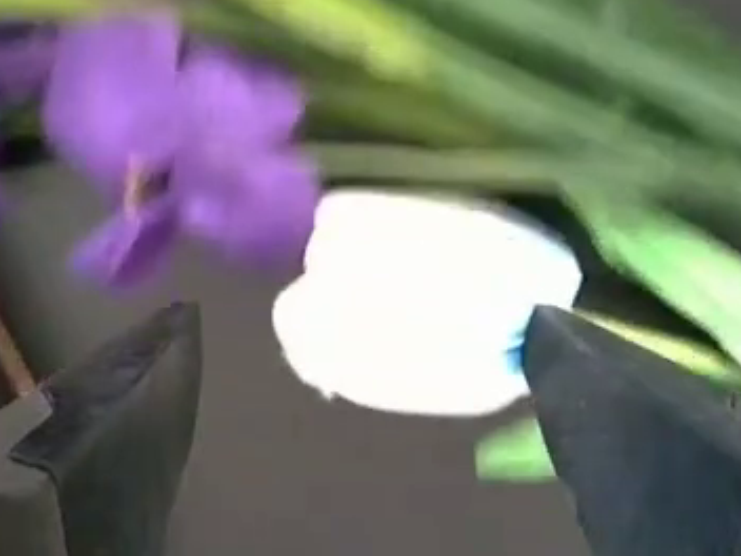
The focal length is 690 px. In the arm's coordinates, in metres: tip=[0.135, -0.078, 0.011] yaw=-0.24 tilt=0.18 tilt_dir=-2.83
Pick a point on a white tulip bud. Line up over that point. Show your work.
White tulip bud: at (415, 304)
Spot straight below the gripper: (372, 340)
Gap right in the image ≈ 0.006 m
Gap up in the image ≈ 0.013 m
Image right, in the arm's axes = (cos(yaw), sin(yaw)) = (cos(-0.24), sin(-0.24)) = (0.971, -0.238)
Image up, in the arm's axes = (-sin(yaw), cos(yaw)) = (0.238, 0.971)
Move = gap right * image right + gap up * image up = 0.006 * (0.971, -0.238) + 0.013 * (0.238, 0.971) = (0.009, 0.011) m
Goal = tip + move = (0.135, -0.078) + (0.009, 0.011) = (0.144, -0.067) m
Length of the move = sqrt(0.009^2 + 0.011^2) = 0.014 m
Lined up before moving (within 0.02 m)? 0.014 < 0.02, so yes
